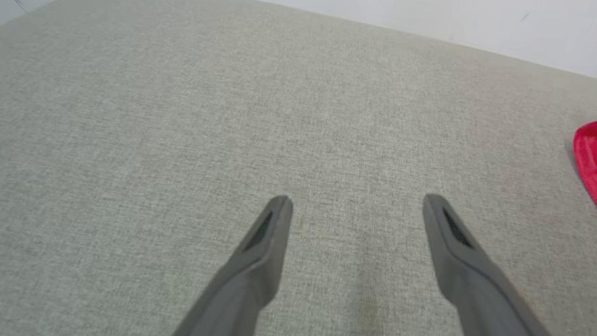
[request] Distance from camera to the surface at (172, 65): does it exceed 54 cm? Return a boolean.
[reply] false
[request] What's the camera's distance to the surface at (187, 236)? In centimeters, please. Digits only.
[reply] 15.9
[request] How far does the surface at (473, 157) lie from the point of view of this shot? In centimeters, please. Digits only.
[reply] 19.7
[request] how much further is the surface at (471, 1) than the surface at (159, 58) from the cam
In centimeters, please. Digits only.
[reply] 30.5
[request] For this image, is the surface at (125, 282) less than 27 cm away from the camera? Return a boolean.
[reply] true
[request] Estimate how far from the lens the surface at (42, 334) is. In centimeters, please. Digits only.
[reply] 13.5
